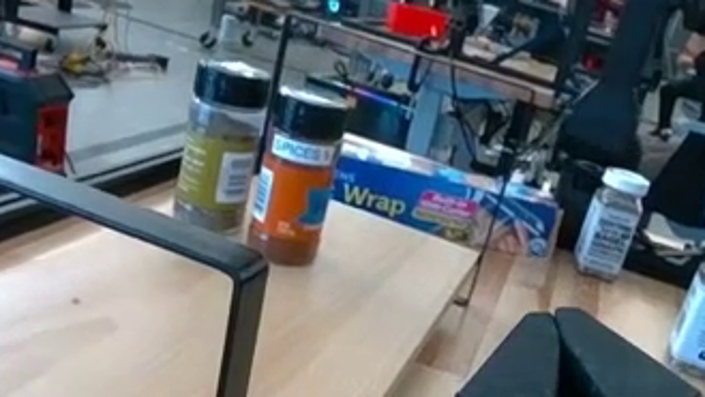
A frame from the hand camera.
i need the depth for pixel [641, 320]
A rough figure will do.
Roughly 59 centimeters.

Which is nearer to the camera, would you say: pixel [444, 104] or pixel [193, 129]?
Pixel [193, 129].

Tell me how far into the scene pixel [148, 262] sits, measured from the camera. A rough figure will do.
Roughly 42 centimeters.

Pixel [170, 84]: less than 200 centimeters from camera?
No.

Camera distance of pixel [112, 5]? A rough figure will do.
Roughly 397 centimeters.

